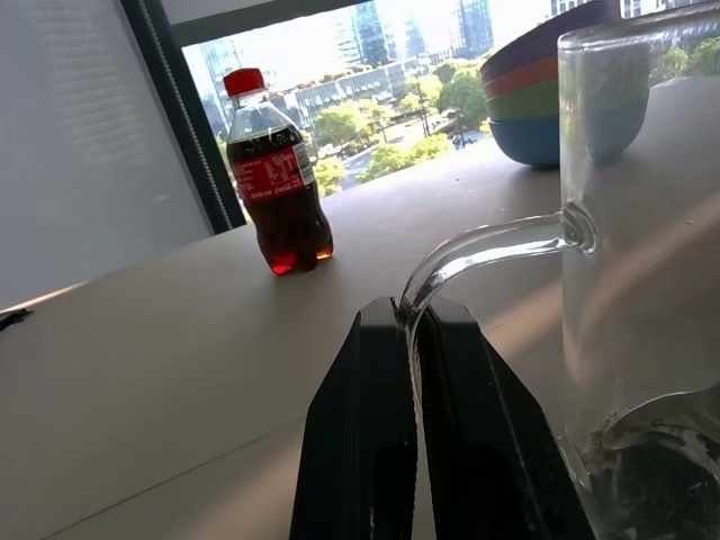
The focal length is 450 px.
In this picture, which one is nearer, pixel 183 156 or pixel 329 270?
pixel 329 270

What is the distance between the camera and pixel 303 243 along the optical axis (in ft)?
1.155

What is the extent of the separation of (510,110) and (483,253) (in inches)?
15.69

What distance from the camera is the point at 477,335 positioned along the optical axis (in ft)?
0.249

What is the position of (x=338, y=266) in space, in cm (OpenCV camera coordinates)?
(-1.7, -0.5, 34.4)

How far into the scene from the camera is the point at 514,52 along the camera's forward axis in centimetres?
39.6

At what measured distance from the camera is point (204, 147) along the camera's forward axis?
0.719 metres

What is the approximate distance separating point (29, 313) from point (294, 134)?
0.304 metres

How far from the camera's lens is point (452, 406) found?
0.063 meters

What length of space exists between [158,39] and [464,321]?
0.793 meters

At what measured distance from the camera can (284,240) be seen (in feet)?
1.142

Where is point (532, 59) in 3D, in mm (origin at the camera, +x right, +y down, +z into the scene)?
(150, -186, 383)

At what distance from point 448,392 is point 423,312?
0.074ft

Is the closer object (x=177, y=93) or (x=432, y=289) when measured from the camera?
(x=432, y=289)

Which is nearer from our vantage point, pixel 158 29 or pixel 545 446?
pixel 545 446

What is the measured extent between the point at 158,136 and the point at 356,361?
73.8 cm

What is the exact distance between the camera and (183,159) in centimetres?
71.6

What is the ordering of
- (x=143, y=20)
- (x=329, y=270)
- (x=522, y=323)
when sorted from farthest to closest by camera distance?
(x=143, y=20) > (x=329, y=270) > (x=522, y=323)

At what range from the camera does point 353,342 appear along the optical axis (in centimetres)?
7.6

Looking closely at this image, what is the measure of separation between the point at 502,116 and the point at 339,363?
0.436 meters

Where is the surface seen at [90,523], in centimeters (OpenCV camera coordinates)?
(-9.9, 9.3, 16.0)

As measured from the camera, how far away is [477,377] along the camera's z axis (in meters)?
0.067

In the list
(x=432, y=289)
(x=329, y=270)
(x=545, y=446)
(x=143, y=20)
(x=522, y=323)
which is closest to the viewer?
(x=545, y=446)
